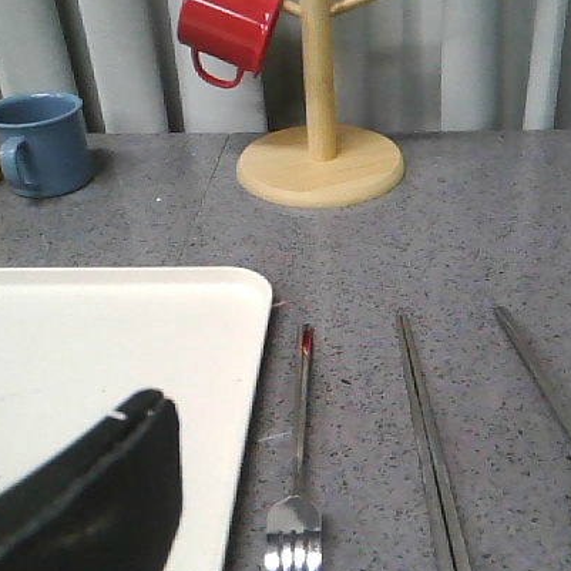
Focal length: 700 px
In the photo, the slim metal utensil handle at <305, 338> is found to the left of the gripper.
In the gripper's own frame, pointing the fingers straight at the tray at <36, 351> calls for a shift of 21 cm left and 14 cm down.
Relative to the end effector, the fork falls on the left.
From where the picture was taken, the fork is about 30 cm away.
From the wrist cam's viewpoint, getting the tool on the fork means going down.
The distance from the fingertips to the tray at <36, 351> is 37 cm.
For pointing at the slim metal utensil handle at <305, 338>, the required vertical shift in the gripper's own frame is down.
